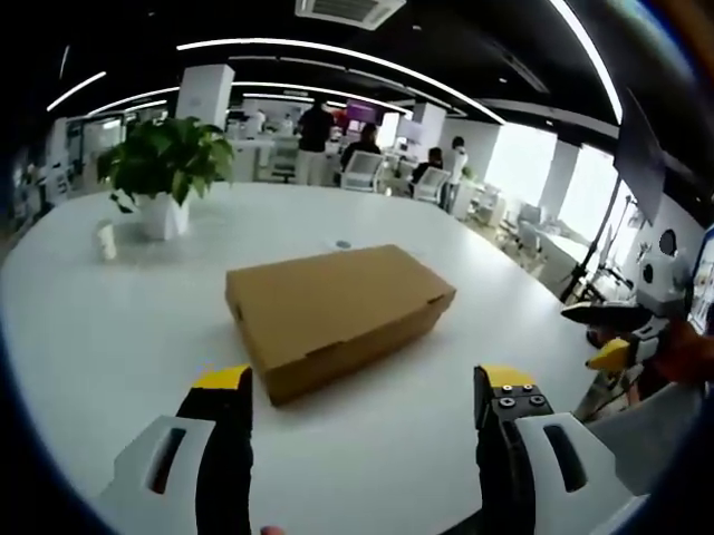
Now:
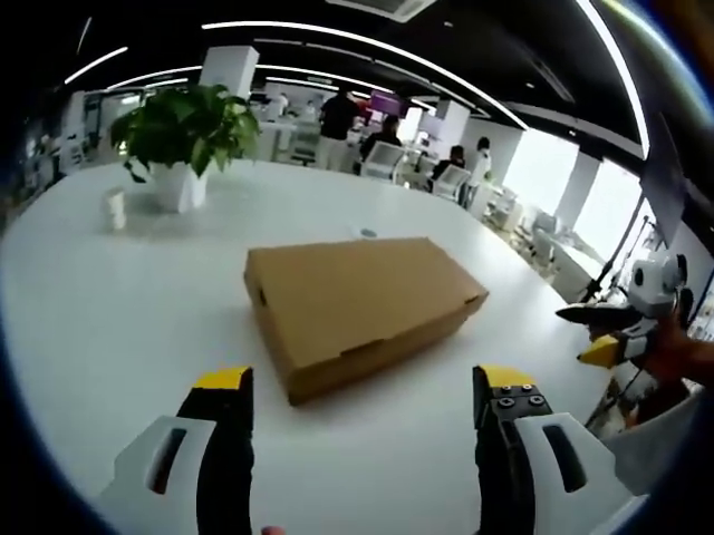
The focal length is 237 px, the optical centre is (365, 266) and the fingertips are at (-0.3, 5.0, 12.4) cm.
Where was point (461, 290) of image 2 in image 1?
[427, 291]
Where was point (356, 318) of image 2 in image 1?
[322, 323]
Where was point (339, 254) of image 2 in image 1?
[312, 268]
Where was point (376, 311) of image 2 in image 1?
[341, 316]
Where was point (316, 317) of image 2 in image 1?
[286, 325]
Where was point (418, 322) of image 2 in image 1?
[380, 324]
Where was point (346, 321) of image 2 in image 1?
[313, 327]
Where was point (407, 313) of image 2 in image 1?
[373, 316]
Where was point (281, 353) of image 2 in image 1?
[257, 358]
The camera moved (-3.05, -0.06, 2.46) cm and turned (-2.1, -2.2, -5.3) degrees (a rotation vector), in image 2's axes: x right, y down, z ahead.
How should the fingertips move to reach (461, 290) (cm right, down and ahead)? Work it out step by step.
Match in image 1: (427, 291)
Lens distortion: too large to triangulate
Depth: about 29.8 cm
Right of the camera: about 12.9 cm
Down from the camera: about 3.2 cm
Offset = (right, down, depth) - fingertips = (12.9, 3.2, 29.8) - (-0.3, 5.0, 12.4) = (13.2, -1.8, 17.4) cm
Between the fingers? no
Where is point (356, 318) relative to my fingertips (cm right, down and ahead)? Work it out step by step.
Match in image 1: (322, 323)
Lens distortion: small
With the camera's turn undone = (322, 323) rotated by (2.1, 2.2, 5.3) degrees = (327, 310)
Parallax in x = 327 - 356 = -29 px
Pixels from centre = 327 - 365 = -38 px
Depth = (focal length * move right - pixels from centre * move ahead) / parallax = (237 * (-3.05) - (-38) * 2.46) / (-29) = (-722.85 - (-93.48)) / (-29) = -629.37 / (-29) = 21.7 cm
Right of the camera = (x - centre x) * depth / focal length = (356 - 365) * 21.7 / 237 = -0.8 cm
Down from the camera = (y - centre y) * depth / focal length = (318 - 266) * 21.7 / 237 = 4.8 cm
Offset = (right, down, depth) - fingertips = (-0.8, 4.8, 21.7) - (-0.3, 5.0, 12.4) = (-0.5, -0.2, 9.3) cm
Between the fingers? no
